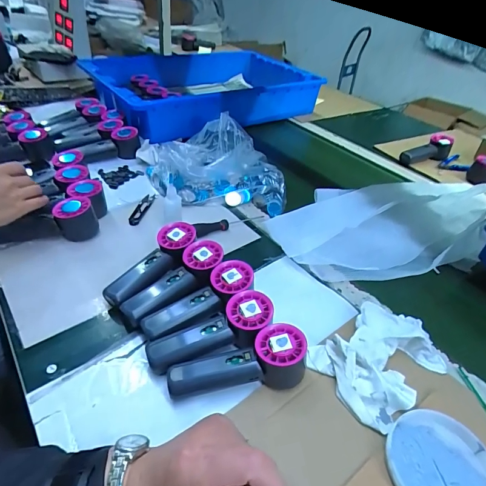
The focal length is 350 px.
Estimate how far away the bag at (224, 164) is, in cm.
70.8
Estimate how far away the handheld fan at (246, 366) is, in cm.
39.2
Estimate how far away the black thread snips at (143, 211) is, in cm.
64.0
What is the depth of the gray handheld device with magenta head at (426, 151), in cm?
91.5
